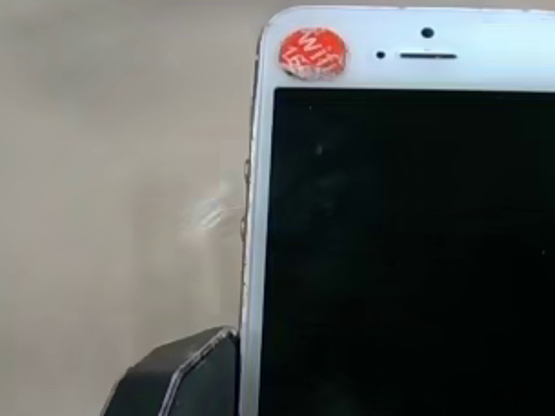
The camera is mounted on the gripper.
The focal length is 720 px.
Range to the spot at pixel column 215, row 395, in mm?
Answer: ~90 millimetres
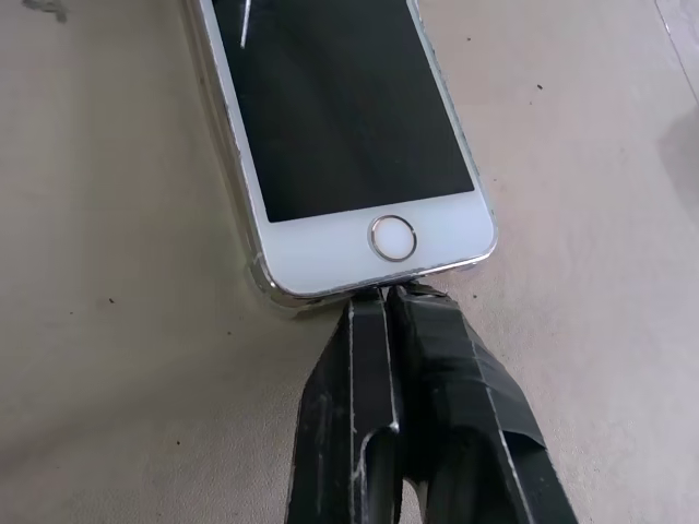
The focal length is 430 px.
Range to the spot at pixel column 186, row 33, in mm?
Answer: ~105 millimetres
